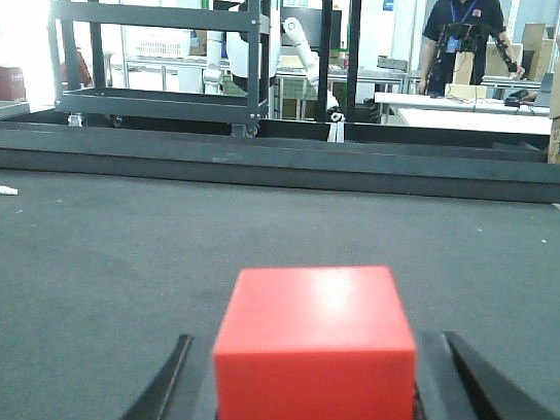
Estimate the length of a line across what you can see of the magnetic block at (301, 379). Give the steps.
Real span: about 3.3 cm
Opposite edges: (215, 379), (414, 379)
Span in the image = 414 - 215 = 199 px
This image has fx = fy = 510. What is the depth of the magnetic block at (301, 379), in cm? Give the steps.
Depth = focal length * real span / span in the image = 510 * 3.3 / 199 = 8.5 cm
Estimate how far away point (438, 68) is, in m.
3.011
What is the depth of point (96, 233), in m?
0.731
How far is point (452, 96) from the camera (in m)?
2.880
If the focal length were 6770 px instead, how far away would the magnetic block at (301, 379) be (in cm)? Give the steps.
Depth = focal length * real span / span in the image = 6770 * 3.3 / 199 = 112.3 cm
